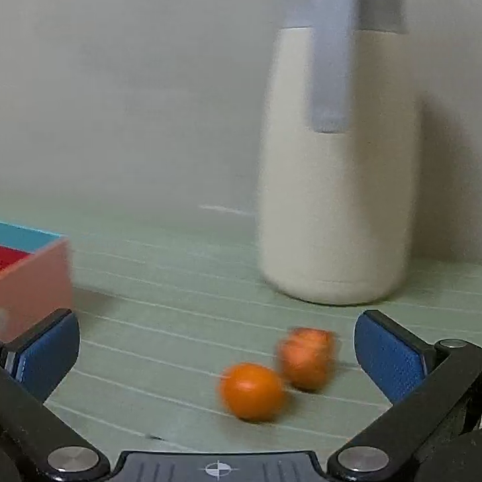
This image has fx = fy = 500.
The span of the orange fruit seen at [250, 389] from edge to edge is 0.03 metres.
